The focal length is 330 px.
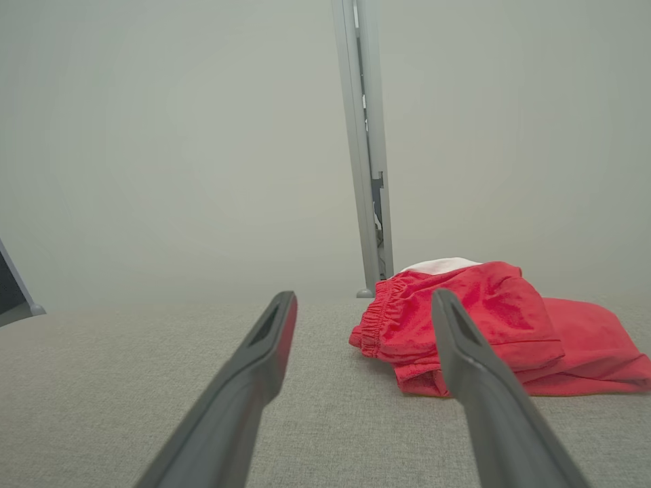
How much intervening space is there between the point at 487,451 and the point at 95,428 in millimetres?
355

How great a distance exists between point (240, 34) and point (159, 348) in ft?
1.887

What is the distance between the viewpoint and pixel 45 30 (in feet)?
2.393

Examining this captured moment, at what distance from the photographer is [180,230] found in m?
0.815

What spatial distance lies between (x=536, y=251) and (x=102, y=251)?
3.363ft

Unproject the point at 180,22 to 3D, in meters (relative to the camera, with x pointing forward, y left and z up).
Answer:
(0.678, 0.273, 0.417)

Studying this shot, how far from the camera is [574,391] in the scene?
0.236 metres

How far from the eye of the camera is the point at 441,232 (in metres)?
0.695

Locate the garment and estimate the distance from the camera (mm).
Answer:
(522,332), 240 mm

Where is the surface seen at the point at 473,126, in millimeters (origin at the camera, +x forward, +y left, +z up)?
(622, -280, 223)

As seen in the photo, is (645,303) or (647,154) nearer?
(645,303)

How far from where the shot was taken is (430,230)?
2.293 ft

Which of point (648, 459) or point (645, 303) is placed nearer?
point (648, 459)

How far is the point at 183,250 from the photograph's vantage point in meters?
0.829

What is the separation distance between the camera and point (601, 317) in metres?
0.287

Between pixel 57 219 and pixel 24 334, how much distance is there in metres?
0.410

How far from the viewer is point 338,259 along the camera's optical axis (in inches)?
29.66

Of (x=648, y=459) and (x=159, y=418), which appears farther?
(x=159, y=418)
